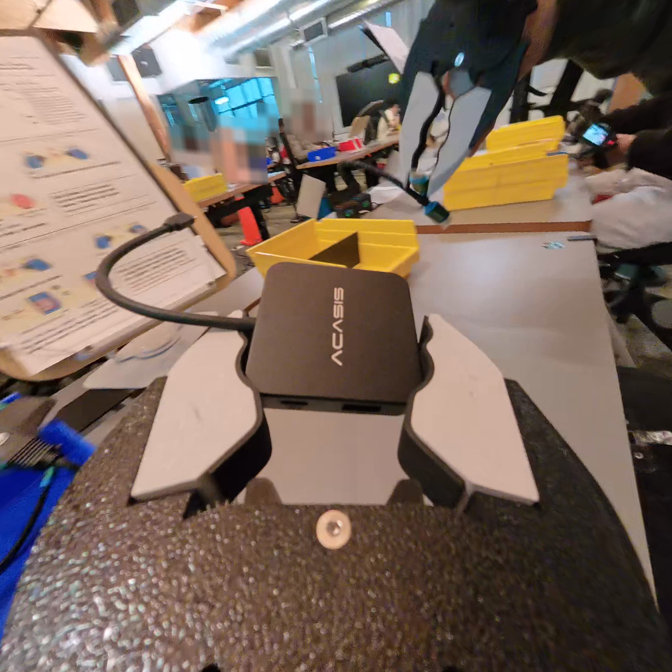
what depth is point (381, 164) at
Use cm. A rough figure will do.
about 430 cm

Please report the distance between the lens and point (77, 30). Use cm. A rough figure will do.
about 440 cm

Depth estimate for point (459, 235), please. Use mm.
about 706 mm

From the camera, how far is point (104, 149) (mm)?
about 435 mm

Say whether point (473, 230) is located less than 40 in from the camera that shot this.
yes

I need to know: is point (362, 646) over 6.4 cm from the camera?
no

